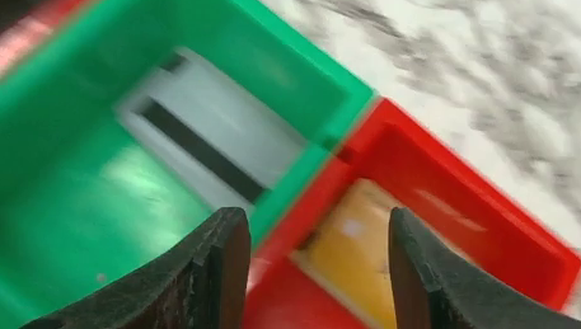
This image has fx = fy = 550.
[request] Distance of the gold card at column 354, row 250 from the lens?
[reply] About 11.2 in.
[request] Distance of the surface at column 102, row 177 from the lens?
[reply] About 11.6 in.
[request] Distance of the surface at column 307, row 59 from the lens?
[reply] About 9.7 in.
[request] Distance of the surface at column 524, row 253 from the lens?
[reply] About 9.4 in.
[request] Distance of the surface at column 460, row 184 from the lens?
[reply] About 9.3 in.
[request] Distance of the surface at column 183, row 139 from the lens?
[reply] About 11.8 in.
